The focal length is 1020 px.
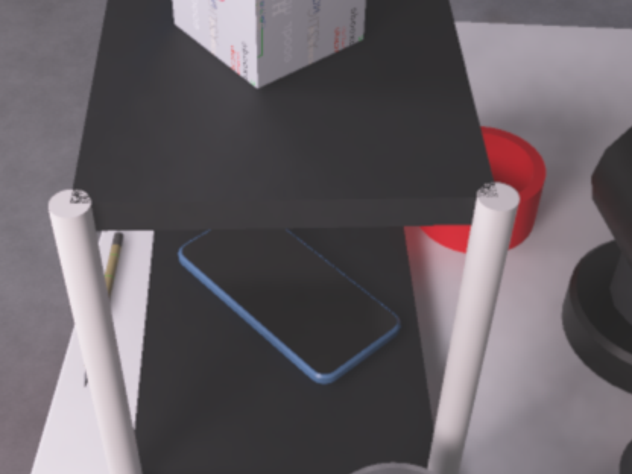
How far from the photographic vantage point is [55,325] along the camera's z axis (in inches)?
59.96

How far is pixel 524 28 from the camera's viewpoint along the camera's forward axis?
3.218 feet

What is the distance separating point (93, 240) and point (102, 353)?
7.3 cm

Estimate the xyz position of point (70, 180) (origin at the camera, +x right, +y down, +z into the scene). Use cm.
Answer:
(-42.6, -9.9, 175.9)

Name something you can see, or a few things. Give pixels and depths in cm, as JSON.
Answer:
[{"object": "phone", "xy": [292, 298], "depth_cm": 69.4}]

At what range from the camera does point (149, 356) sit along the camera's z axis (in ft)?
2.185

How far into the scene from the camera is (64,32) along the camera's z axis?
2080 millimetres

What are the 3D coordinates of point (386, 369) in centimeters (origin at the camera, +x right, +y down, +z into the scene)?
(4.6, 8.7, 66.2)

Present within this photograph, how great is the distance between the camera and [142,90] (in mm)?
496

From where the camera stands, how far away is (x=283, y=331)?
673mm

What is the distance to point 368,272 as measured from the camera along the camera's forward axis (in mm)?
724

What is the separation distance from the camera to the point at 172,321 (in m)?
0.688
